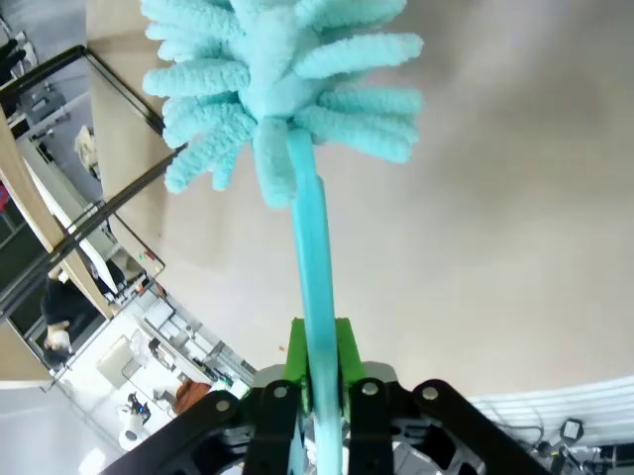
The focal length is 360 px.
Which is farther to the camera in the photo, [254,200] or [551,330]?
[254,200]

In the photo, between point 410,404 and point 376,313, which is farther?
point 376,313

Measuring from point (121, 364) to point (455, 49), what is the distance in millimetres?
6321

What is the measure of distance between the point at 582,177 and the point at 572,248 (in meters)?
0.050

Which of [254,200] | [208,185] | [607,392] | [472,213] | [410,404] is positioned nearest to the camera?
[410,404]

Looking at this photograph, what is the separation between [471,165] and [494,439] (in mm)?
148

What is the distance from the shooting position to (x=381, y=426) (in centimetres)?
8.1

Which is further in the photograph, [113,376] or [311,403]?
[113,376]

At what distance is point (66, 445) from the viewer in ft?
11.316

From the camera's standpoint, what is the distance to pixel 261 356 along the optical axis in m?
0.729

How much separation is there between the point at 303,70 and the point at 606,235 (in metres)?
0.180

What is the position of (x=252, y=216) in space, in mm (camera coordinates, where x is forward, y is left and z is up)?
(347, 63, 28)

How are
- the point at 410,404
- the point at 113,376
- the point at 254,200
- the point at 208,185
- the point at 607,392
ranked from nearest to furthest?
the point at 410,404
the point at 254,200
the point at 208,185
the point at 607,392
the point at 113,376

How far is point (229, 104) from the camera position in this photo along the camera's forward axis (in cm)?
11.5

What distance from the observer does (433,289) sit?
27.2 centimetres

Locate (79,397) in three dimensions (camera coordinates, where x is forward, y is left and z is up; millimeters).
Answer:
(4607, 3911, -2524)

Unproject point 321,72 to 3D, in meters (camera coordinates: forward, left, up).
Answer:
(0.100, -0.001, 0.052)

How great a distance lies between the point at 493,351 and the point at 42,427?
5.515m

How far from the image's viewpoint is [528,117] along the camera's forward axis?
143mm

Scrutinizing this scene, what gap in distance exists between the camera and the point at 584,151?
13.5 centimetres

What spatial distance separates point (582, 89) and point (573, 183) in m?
0.052

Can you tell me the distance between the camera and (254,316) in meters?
0.563

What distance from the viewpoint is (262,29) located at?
3.54 inches
